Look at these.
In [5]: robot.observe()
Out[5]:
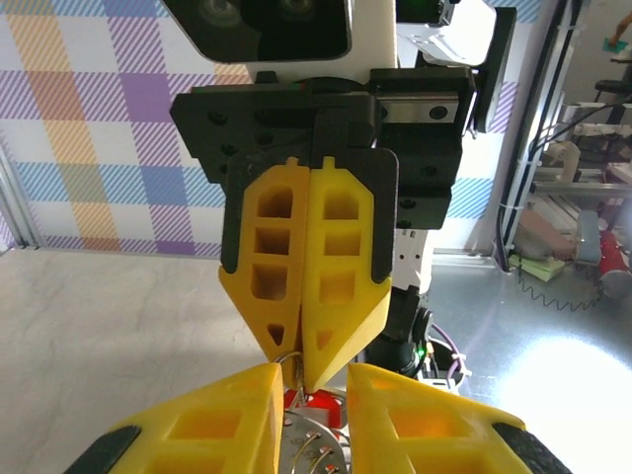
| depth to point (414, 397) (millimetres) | 73 |
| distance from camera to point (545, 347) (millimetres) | 592 |
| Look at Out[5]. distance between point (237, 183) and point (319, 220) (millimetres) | 28 |
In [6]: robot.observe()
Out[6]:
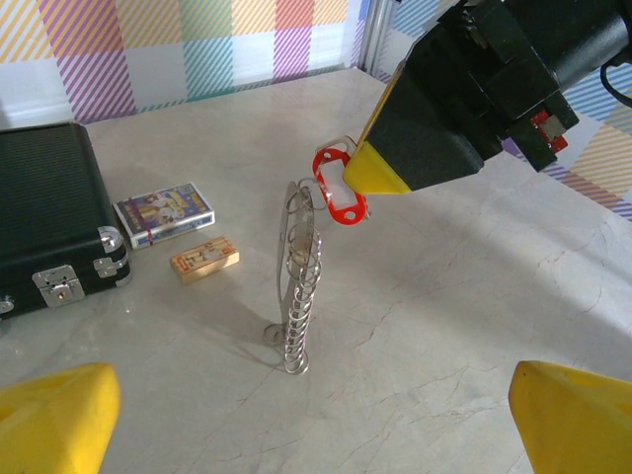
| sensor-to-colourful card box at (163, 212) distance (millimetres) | 403 |
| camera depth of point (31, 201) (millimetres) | 317 |
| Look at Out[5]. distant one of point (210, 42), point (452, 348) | point (452, 348) |
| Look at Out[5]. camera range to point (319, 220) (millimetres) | 113 |
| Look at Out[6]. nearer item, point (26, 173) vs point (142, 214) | point (26, 173) |
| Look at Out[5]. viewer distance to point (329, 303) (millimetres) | 109 |
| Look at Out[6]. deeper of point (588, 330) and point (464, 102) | point (588, 330) |
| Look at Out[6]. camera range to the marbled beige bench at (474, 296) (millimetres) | 405 |
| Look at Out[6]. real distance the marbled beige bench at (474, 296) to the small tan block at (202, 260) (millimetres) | 280 |
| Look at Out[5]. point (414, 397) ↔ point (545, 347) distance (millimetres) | 637 |
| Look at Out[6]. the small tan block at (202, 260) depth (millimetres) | 371 |
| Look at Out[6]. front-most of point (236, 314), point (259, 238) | point (236, 314) |
